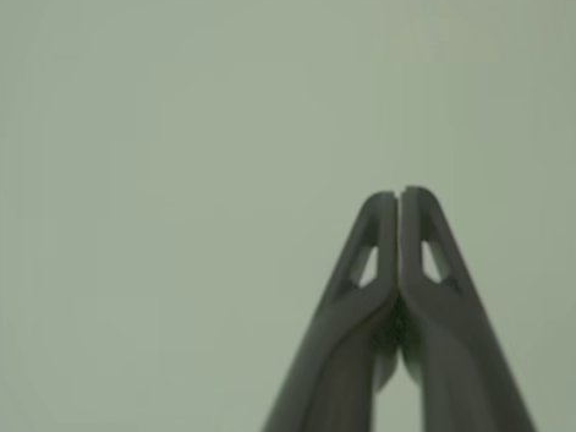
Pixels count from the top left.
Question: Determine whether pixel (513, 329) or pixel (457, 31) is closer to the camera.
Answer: Pixel (457, 31)

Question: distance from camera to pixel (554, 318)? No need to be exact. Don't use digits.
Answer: Seven hundred sixteen millimetres

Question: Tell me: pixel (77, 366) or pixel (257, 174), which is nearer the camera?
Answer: Pixel (257, 174)

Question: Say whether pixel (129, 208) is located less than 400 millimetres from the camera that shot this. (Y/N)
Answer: N

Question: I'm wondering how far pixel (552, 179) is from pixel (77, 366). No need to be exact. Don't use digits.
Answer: Five hundred fifty-two millimetres

